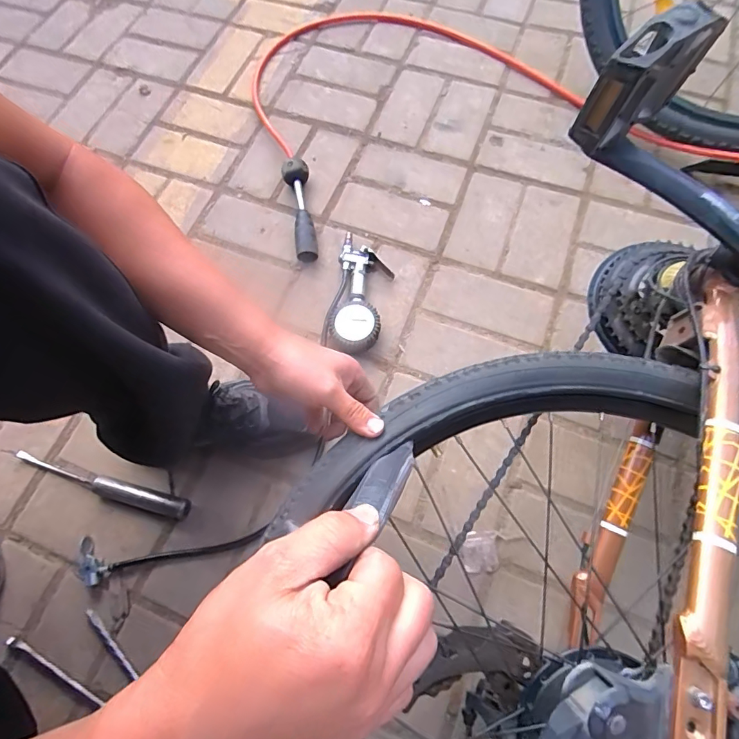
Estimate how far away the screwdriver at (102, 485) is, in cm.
57.6
